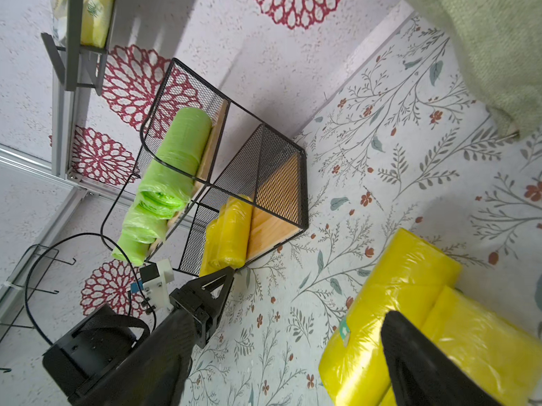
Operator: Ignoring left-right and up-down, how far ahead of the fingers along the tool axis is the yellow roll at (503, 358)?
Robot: About 0.009 metres.
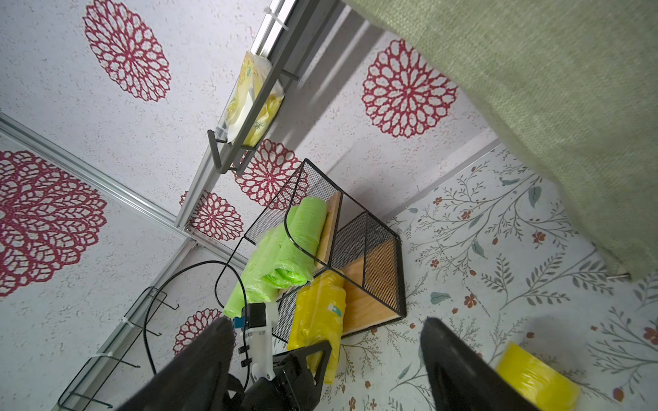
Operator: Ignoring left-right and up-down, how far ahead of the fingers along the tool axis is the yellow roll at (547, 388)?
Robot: About 0.040 metres.
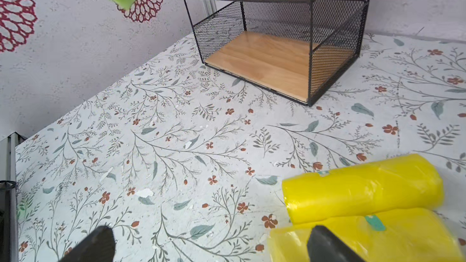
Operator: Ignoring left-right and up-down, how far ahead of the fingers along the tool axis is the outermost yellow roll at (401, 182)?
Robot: About 0.092 metres.
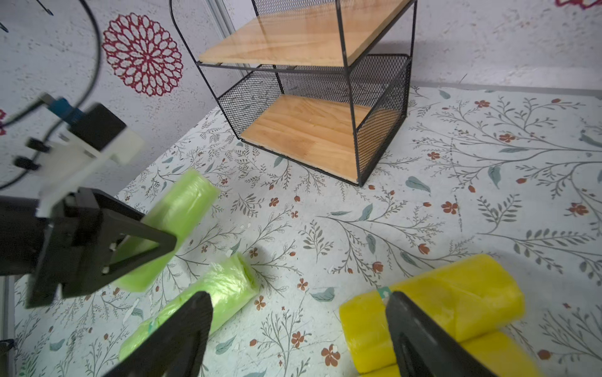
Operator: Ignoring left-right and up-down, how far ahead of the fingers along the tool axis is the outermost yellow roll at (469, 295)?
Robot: About 0.048 metres.
